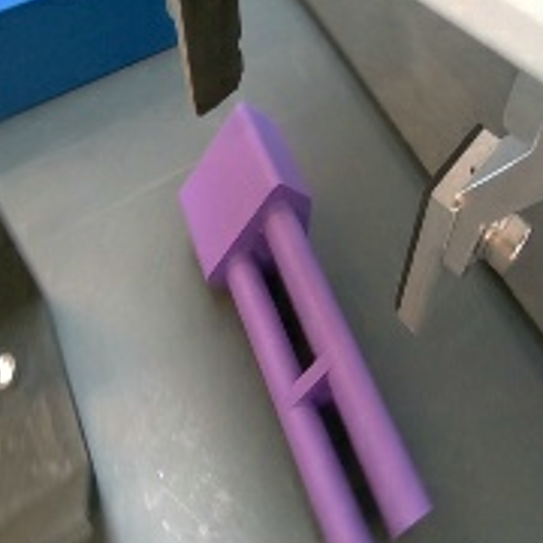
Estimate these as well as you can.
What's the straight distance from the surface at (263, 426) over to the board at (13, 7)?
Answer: 21.3 cm
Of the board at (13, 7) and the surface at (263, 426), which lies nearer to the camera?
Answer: The surface at (263, 426)
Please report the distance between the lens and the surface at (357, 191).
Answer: 27.0 cm
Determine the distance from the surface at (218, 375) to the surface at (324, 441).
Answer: 6.0 cm
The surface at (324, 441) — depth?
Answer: 18.5 cm
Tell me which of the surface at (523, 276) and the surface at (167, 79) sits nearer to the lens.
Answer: The surface at (523, 276)
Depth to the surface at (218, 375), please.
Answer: 22.1 cm
